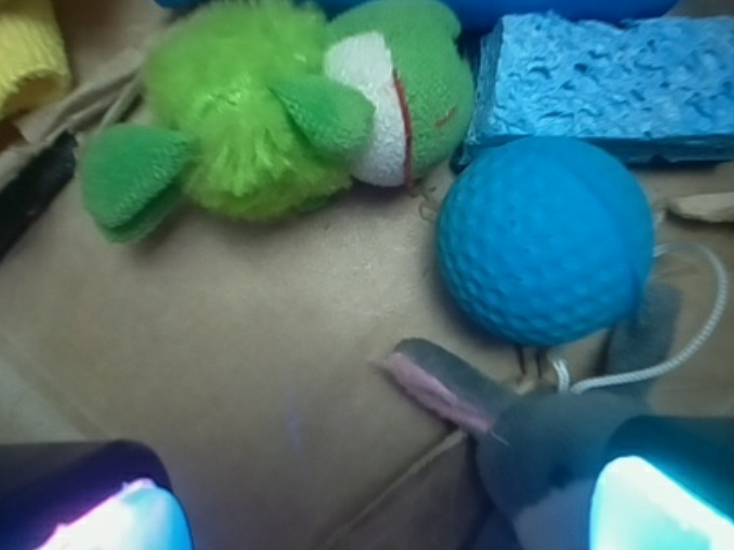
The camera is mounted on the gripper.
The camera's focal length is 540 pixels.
Point to the gray animal, then give the depth in cm.
539,456, 9.9 centimeters
Find the lime-green plush and give the pixel.
280,107
Where in the image do you see the blue ball, and how far from the camera (in cm)?
548,236, 8.6 centimeters
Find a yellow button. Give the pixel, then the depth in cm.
Not in the image.
distance camera the blue sponge near 629,86
In cm, please. Leave out the unit.
10.7
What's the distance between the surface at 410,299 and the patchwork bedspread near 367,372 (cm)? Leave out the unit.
Not in the image.
From this vantage point, how far off is the surface at 255,244 (cm)? Leave out the unit.
12.3
